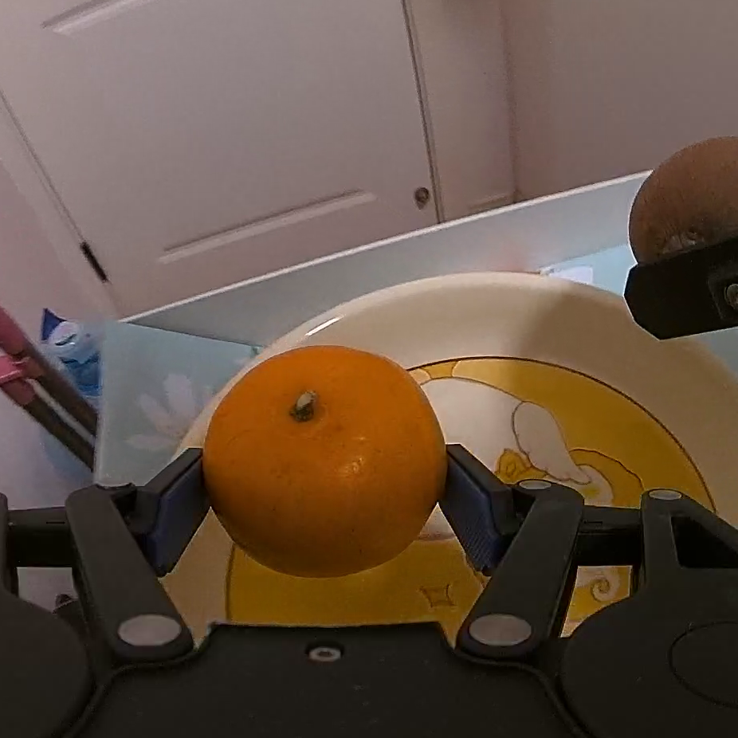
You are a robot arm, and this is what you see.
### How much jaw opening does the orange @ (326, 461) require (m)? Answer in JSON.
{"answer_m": 0.055}

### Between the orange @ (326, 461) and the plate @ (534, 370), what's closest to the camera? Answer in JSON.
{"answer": "orange"}

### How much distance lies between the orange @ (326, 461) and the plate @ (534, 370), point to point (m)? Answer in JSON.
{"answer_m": 0.124}

